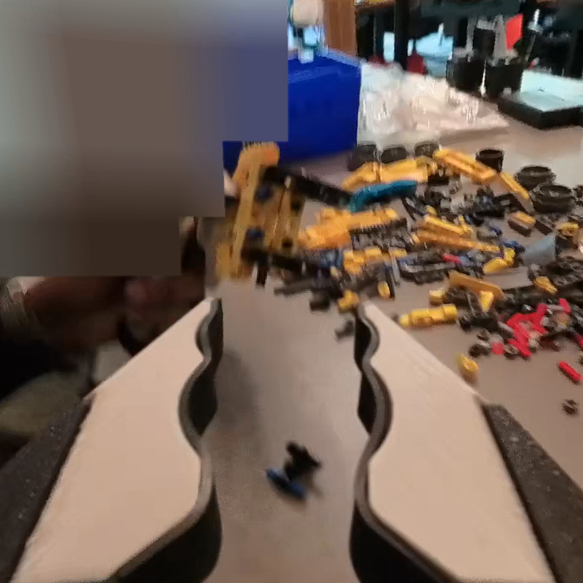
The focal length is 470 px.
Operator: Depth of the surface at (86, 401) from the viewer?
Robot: The depth is 8.5 cm.
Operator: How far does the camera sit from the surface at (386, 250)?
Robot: Somewhere near 40.7 cm.
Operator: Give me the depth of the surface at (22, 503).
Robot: I'd say 6.9 cm.
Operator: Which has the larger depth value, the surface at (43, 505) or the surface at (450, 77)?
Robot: Probably the surface at (450, 77).
